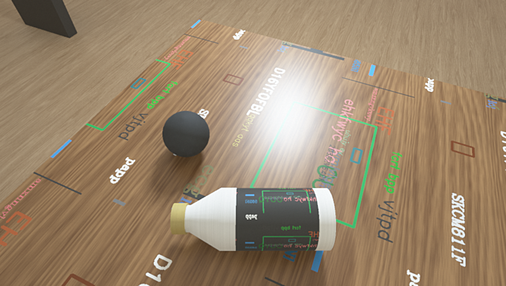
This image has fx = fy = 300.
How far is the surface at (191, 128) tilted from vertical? 55°
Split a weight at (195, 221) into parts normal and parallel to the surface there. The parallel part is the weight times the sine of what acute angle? 45°
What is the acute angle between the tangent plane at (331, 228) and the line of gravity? 48°
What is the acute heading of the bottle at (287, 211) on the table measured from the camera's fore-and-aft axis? 87°
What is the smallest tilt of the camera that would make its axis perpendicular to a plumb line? 50°
